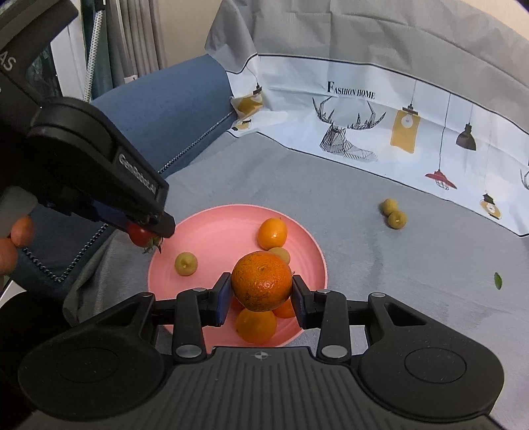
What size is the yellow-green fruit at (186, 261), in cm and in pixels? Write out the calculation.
Physical span ≈ 2.8 cm
Edge pixels: (186, 251), (186, 276)
Span in pixels = 276 - 251 = 25 px
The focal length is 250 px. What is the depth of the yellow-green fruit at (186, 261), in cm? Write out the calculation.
Distance = focal length · physical span / span in pixels = 250 · 2.8 / 25 = 28.0 cm
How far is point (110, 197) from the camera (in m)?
0.106
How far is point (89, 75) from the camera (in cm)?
48.7
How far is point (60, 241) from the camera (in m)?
0.217
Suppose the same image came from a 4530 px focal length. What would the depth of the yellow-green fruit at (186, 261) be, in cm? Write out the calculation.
Distance = focal length · physical span / span in pixels = 4530 · 2.8 / 25 = 507.4 cm
